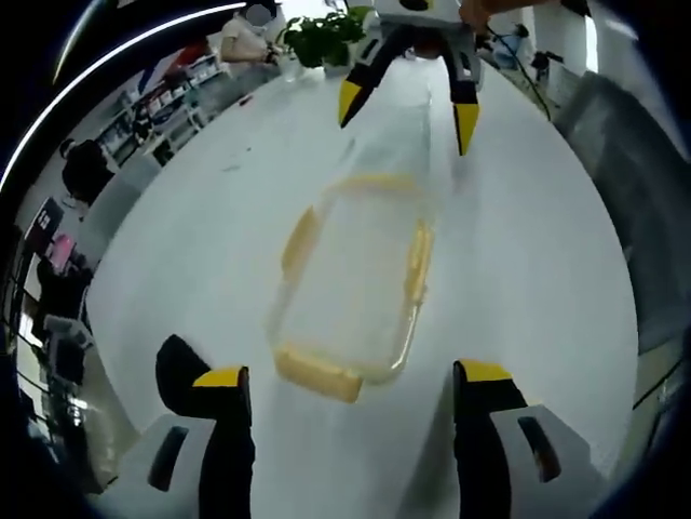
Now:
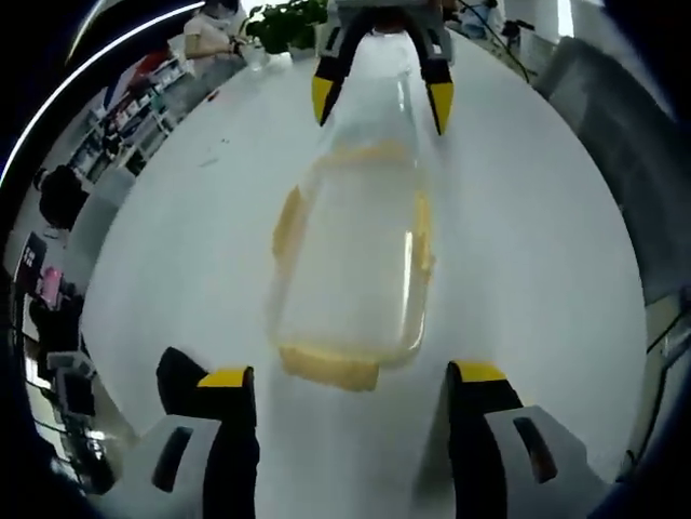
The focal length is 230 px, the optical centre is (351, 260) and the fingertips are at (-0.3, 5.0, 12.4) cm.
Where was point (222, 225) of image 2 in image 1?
[238, 231]
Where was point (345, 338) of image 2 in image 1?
[338, 350]
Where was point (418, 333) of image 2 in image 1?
[400, 356]
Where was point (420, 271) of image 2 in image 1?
[410, 301]
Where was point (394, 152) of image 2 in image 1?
[405, 183]
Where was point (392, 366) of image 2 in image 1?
[375, 381]
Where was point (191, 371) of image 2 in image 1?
[191, 363]
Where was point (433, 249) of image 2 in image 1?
[427, 278]
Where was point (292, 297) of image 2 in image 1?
[294, 308]
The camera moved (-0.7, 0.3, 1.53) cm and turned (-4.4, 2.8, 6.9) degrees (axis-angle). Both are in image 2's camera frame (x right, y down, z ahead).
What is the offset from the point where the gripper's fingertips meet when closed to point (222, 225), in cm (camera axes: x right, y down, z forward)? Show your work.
In image 1: (238, 231)
Lens distortion: too large to triangulate
Estimated depth: about 22.3 cm
Right of the camera: about -14.2 cm
Down from the camera: about -3.8 cm
From the fingertips = (right, down, depth) - fingertips = (-14.2, -3.8, 22.3) - (-0.3, 5.0, 12.4) = (-13.9, -8.8, 9.9) cm
Between the fingers? no
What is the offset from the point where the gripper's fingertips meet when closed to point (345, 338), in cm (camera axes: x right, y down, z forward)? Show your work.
In image 1: (338, 350)
Lens distortion: small
With the camera's turn undone = (338, 350) rotated by (4.4, -2.8, -6.9) degrees = (337, 332)
Parallax in x = 337 - 345 = -8 px, too small to triangulate
Estimated depth: about 14.4 cm
Right of the camera: about -0.4 cm
Down from the camera: about 5.1 cm
From the fingertips = (right, down, depth) - fingertips = (-0.4, 5.1, 14.4) - (-0.3, 5.0, 12.4) = (-0.1, 0.1, 2.0) cm
Between the fingers? no
